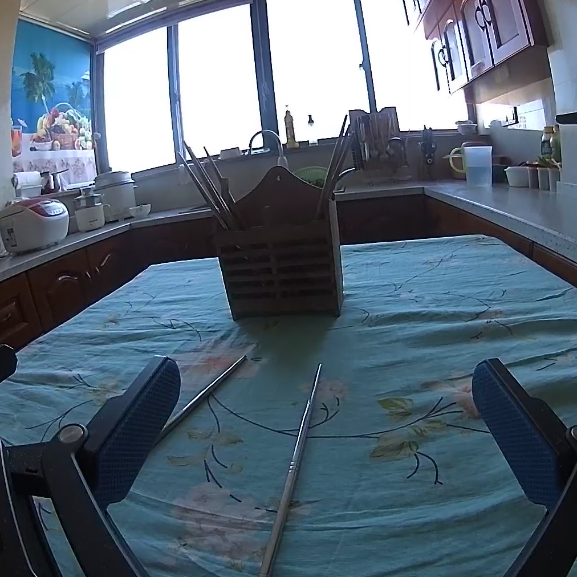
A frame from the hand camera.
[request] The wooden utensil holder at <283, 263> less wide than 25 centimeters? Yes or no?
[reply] yes
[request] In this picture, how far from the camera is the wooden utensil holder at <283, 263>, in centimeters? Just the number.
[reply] 39
